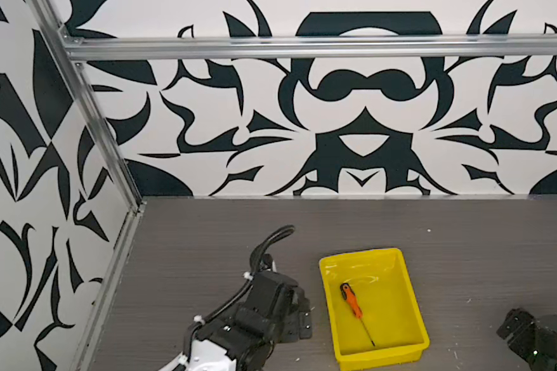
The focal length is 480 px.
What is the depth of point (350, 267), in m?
1.080
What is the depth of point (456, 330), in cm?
99.9
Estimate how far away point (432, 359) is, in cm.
94.8
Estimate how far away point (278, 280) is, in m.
0.669
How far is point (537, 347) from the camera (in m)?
0.729
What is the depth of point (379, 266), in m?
1.082
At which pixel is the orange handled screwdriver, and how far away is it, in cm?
(345, 290), 103.0 cm
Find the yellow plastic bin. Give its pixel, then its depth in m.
(375, 318), 1.019 m
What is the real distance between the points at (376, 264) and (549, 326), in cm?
46.0
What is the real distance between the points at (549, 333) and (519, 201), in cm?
63.3
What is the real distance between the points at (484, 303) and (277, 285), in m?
0.558
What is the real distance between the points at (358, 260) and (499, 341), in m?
0.347
